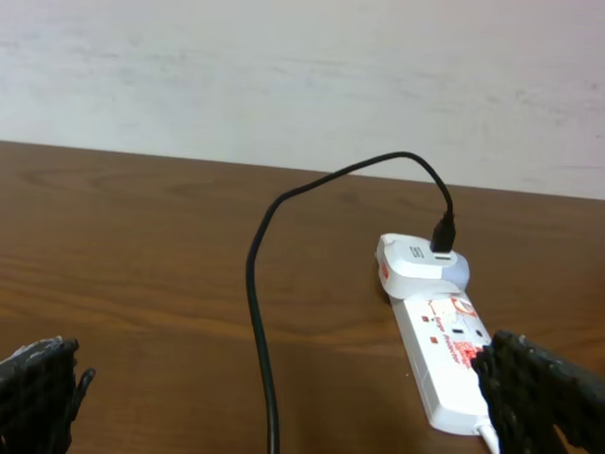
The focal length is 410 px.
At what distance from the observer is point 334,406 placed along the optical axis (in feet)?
0.93

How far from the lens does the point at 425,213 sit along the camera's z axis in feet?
1.79

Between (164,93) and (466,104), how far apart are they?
426 mm

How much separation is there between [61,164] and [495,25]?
608 millimetres

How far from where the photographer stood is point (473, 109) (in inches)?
23.33

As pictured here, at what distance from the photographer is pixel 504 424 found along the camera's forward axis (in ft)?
0.30

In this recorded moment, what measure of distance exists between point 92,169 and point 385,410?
48.1cm

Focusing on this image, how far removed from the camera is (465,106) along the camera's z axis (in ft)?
1.94

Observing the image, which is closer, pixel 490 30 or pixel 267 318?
pixel 267 318

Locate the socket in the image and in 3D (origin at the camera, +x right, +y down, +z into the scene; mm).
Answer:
[444, 353], at (103, 93, 307)

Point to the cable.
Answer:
[257,314]

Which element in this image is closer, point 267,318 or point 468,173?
point 267,318

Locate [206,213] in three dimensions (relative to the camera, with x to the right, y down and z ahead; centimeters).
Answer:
(-11.5, -1.6, 47.9)

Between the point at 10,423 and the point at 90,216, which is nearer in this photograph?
the point at 10,423

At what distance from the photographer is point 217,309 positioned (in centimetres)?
34.7

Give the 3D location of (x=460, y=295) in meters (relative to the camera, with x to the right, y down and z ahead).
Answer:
(0.135, 0.059, 0.363)

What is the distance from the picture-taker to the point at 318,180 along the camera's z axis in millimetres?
591

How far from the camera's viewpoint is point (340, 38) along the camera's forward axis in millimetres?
540

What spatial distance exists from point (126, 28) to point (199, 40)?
9.7 cm

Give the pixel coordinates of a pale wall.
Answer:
[274, 76]
